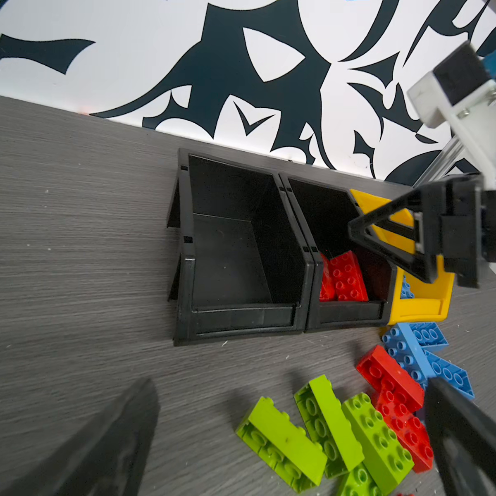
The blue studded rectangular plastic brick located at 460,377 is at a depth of 0.323 m.
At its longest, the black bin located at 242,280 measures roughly 0.189 m.
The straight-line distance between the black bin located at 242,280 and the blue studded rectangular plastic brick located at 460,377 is 0.275 m.
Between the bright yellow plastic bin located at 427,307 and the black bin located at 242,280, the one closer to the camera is the black bin.
